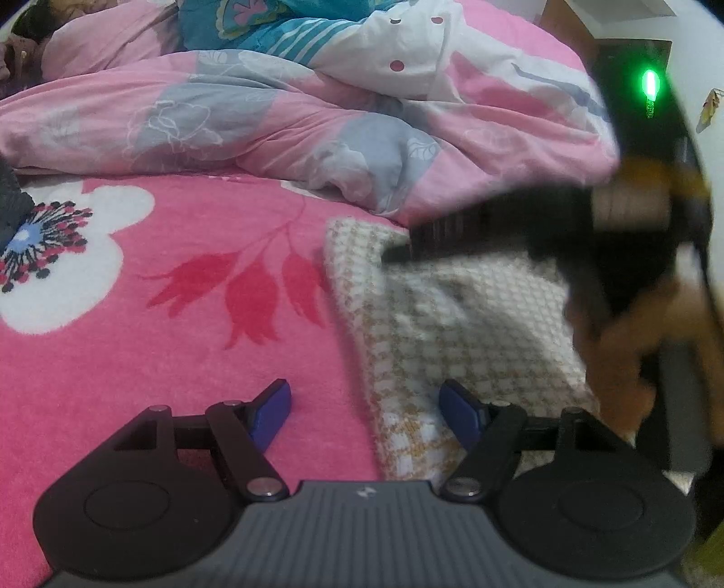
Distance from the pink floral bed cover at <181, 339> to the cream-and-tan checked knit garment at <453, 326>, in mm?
146
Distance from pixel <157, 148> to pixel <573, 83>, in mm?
668
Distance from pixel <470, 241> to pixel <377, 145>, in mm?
331
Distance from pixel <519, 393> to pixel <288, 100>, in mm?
422
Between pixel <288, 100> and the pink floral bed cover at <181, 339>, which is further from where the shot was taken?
pixel <288, 100>
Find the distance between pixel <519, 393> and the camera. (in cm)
15
